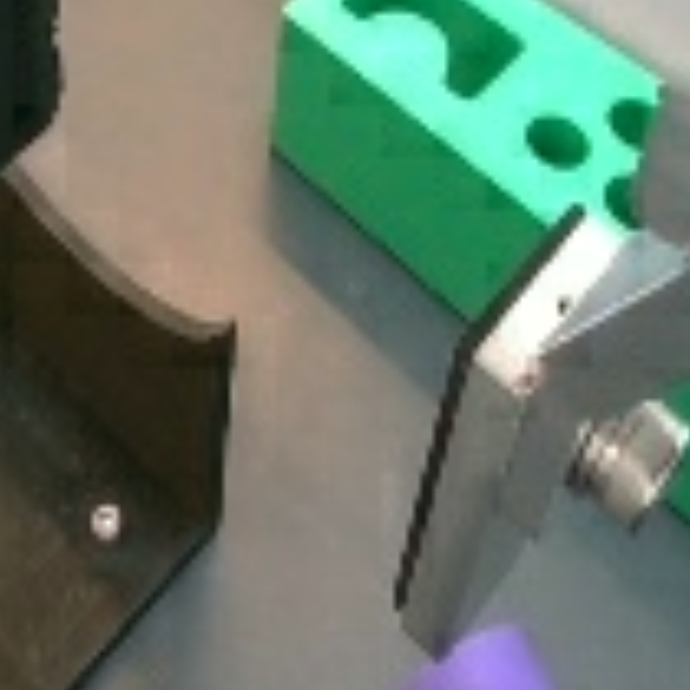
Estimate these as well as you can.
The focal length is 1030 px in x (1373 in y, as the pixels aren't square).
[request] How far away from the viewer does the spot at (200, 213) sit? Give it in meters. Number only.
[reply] 0.414
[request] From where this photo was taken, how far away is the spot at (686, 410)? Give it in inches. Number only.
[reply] 13.9
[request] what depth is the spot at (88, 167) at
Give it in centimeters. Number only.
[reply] 41.9
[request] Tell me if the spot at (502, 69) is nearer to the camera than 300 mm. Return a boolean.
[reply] false
